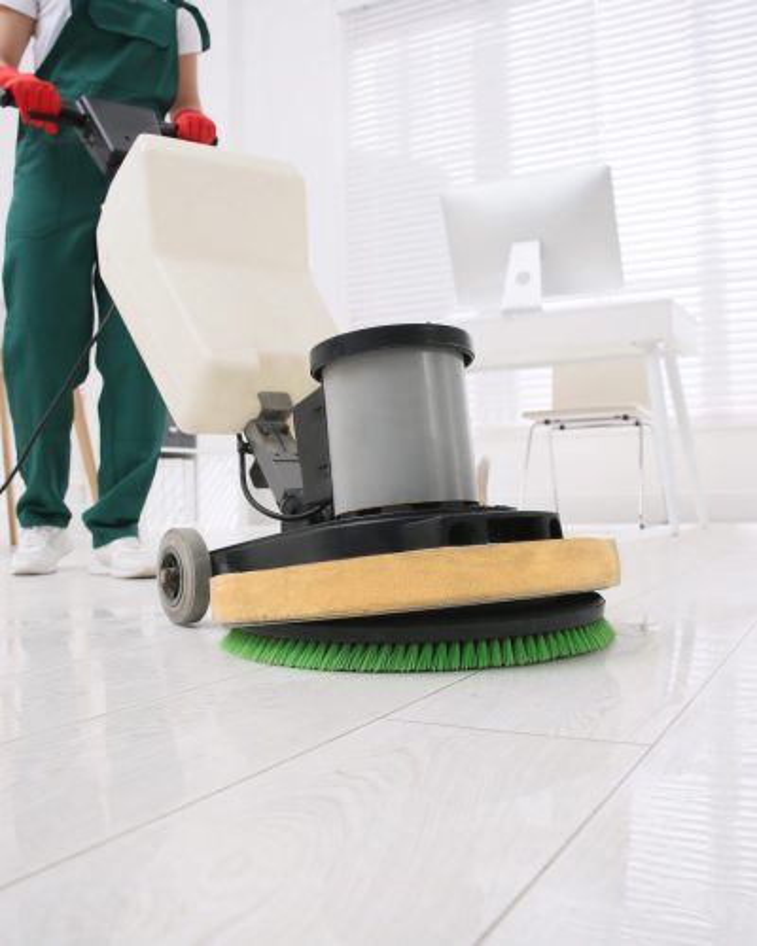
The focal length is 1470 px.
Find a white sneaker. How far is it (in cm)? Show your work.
Position in the image: (123, 560)
Edge pixels: (93, 559), (156, 562)
Apparent size = sqrt((156 - 93)^2 + (562 - 559)^2) = 63 px
True size ≈ 13.1 cm
Depth = focal length * true size / apparent size = 1470 * 13.1 / 63 = 305.7 cm
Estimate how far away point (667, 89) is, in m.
5.30
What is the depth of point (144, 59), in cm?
304.4
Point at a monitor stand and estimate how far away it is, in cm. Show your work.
Position in the image: (523, 279)
Edge pixels: (519, 311), (528, 241)
Apparent size = sqrt((528 - 519)^2 + (311 - 241)^2) = 71 px
True size ≈ 18.5 cm
Depth = focal length * true size / apparent size = 1470 * 18.5 / 71 = 383.0 cm
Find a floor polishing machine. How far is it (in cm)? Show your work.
Position in the image: (326, 437)
Edge pixels: (88, 116), (489, 665)
Apparent size = sqrt((489 - 88)^2 + (665 - 116)^2) = 680 px
True size ≈ 92.5 cm
Depth = focal length * true size / apparent size = 1470 * 92.5 / 680 = 200.0 cm
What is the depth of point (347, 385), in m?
1.99
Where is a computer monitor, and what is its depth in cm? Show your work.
Position in the image: (534, 239)
Edge pixels: (451, 254), (616, 222)
Apparent size = sqrt((616 - 451)^2 + (254 - 222)^2) = 168 px
True size ≈ 44.6 cm
Depth = focal length * true size / apparent size = 1470 * 44.6 / 168 = 390.2 cm
